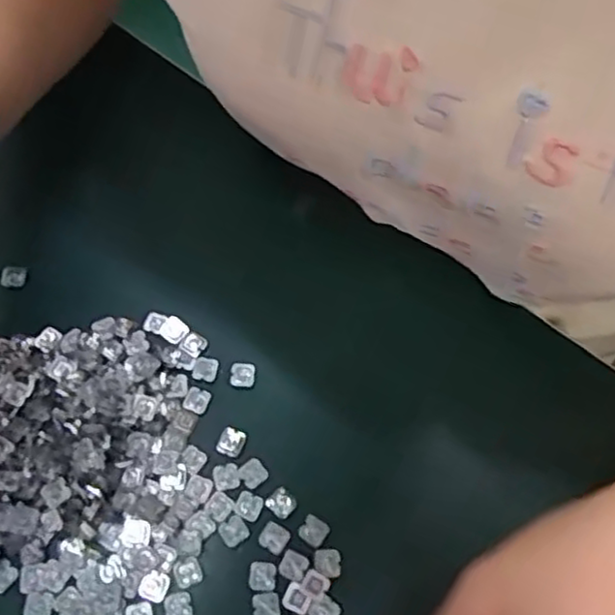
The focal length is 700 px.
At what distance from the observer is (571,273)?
25.0cm

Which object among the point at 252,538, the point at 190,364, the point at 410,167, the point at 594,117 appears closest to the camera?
the point at 594,117

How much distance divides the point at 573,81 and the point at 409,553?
0.645 feet

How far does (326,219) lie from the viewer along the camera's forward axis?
13.45 inches

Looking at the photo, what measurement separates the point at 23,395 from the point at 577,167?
0.234 meters

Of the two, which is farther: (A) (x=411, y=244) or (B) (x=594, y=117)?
(A) (x=411, y=244)

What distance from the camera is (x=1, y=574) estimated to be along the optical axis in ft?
0.908

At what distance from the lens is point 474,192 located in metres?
0.249

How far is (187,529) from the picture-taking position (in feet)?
0.931

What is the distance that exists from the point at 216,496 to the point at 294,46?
17.7 cm

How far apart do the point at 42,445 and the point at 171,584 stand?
0.255 ft

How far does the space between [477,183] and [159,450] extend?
167 millimetres

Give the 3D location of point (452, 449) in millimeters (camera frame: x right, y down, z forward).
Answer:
(66, 65, 313)

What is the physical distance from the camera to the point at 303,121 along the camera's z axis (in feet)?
0.859

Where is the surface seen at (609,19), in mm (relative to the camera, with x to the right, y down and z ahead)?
(79, -76, 180)

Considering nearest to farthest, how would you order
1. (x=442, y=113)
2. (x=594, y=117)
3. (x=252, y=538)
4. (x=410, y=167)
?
(x=594, y=117) < (x=442, y=113) < (x=410, y=167) < (x=252, y=538)

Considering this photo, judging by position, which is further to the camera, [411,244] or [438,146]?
[411,244]

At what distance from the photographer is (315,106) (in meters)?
0.251

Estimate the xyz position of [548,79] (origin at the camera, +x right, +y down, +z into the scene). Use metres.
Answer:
(0.070, -0.066, 0.201)

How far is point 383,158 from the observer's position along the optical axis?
259 mm

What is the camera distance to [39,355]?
0.310 metres

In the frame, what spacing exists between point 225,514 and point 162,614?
1.69 inches

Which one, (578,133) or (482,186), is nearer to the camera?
(578,133)
